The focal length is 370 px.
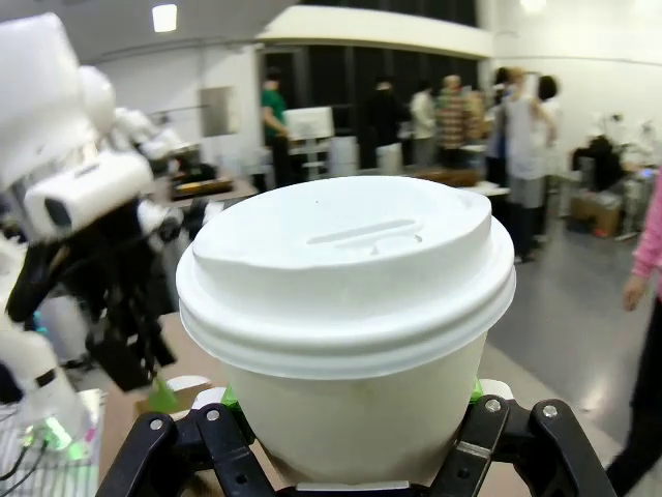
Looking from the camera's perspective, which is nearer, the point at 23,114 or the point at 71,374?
the point at 23,114

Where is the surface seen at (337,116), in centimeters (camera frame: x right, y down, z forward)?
(11.6, -245.4, 630.8)

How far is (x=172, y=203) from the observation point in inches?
75.91

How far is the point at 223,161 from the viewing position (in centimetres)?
605.2

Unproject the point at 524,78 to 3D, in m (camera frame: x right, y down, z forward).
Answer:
(1.620, -1.488, 2.609)

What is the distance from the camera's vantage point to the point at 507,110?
8.988ft

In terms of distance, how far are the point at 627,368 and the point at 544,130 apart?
193.7 cm

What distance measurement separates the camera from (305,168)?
16.561 feet

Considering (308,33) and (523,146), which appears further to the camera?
(308,33)

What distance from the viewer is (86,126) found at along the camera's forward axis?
0.725ft

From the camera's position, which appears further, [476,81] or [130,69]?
[476,81]

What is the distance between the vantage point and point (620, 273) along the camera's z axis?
2710mm

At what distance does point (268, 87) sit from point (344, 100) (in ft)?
8.391

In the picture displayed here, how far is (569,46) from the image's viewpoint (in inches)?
191.24

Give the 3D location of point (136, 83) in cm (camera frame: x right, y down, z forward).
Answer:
(-317.0, -281.1, 509.7)

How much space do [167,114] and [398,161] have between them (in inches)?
153.69

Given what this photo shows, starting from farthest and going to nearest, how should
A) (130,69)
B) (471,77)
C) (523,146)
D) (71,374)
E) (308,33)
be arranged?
(471,77) > (308,33) > (130,69) > (523,146) > (71,374)

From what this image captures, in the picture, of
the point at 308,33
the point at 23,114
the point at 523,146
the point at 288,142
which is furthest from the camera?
the point at 308,33

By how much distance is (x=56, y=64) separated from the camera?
0.605 feet

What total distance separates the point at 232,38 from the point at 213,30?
755mm

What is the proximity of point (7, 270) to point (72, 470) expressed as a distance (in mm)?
432

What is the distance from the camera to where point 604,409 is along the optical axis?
4.708ft

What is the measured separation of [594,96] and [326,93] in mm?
4676
